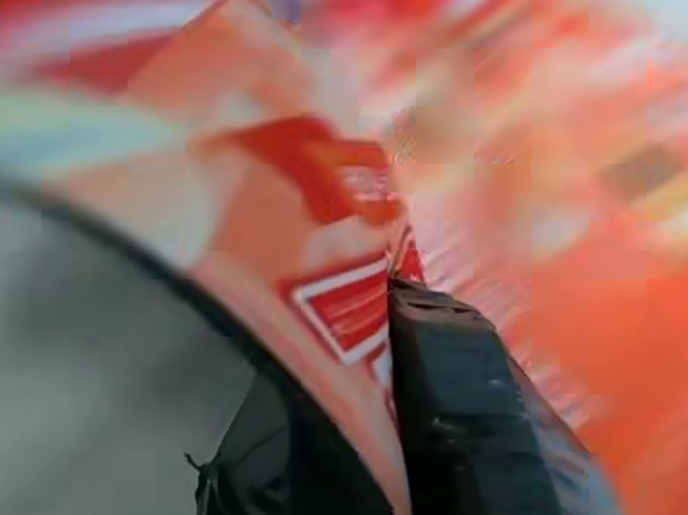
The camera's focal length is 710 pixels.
Say the depth of the surface at (69, 146). Round it.
6 cm

Can you estimate how far the surface at (443, 397) is from the surface at (69, 146)? Round it.
4 cm

What's the distance from my viewpoint to the surface at (240, 483)? Round it.
6 cm

Give me the depth of the surface at (443, 397). Round it.
6 cm

How far does the surface at (456, 321) lie from the point of view of this shot? Round it.
7 cm

